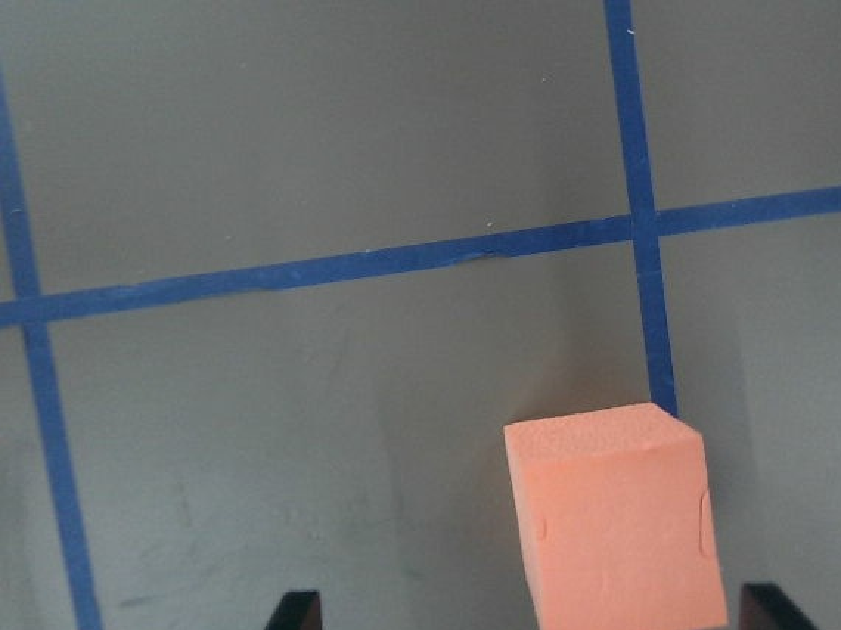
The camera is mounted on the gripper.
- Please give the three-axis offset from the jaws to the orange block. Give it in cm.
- Roughly 2.8 cm to the right, 1.4 cm up and 5.1 cm forward.
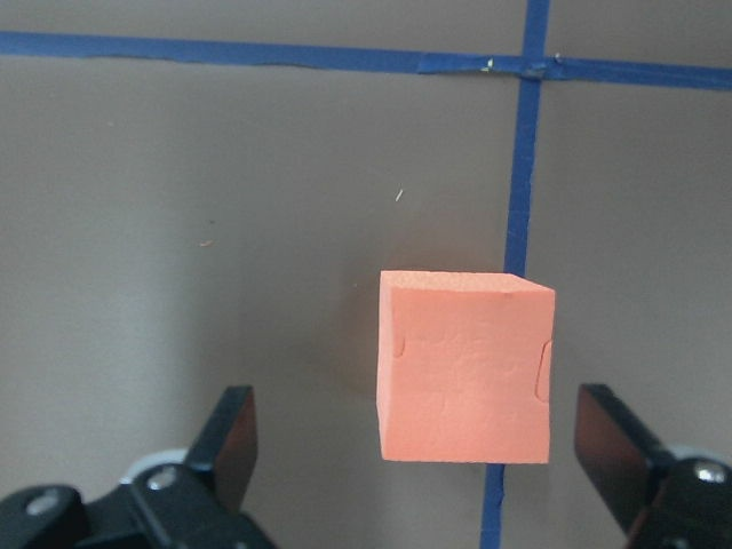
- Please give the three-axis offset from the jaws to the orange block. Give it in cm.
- Roughly 1.9 cm to the right, 1.0 cm up and 3.2 cm forward.
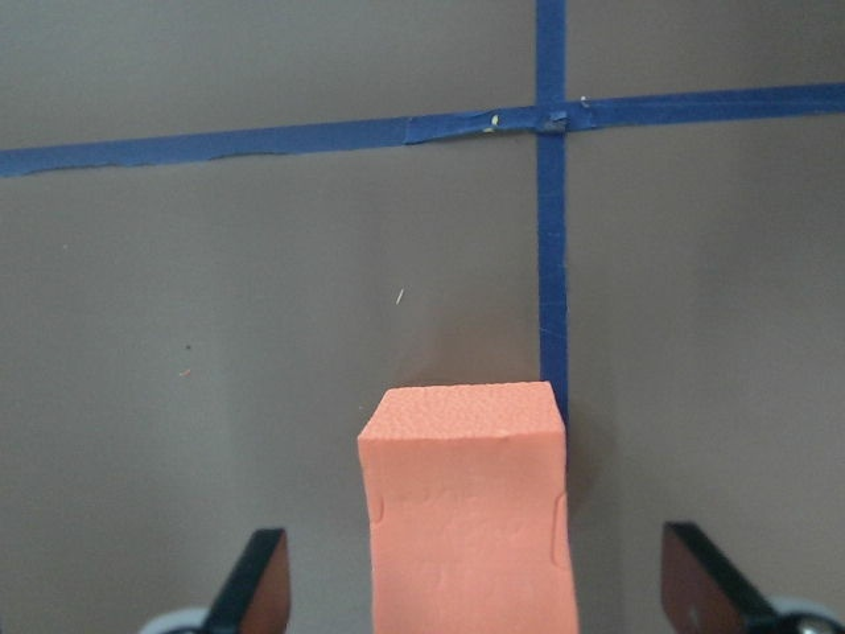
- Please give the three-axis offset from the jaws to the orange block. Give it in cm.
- Roughly 0.1 cm to the left, 1.9 cm up and 0.7 cm forward.
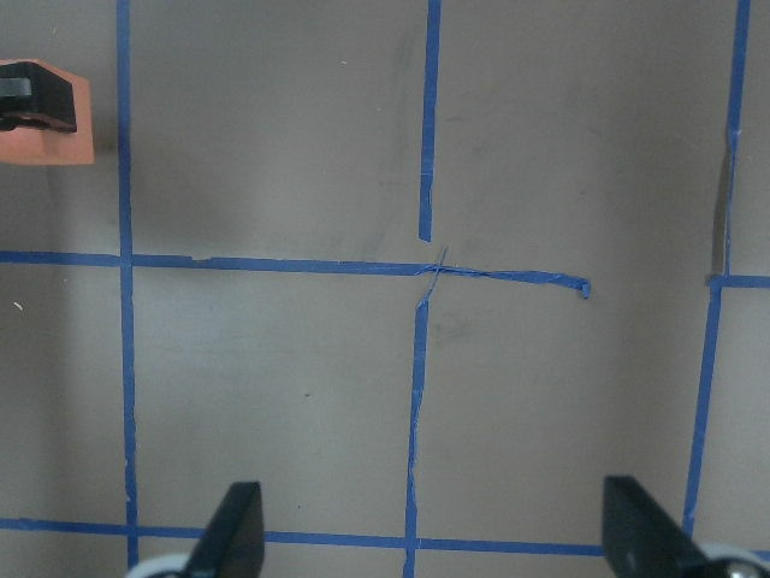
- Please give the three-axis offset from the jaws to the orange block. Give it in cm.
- Roughly 26.3 cm to the left, 13.4 cm up and 23.5 cm forward.
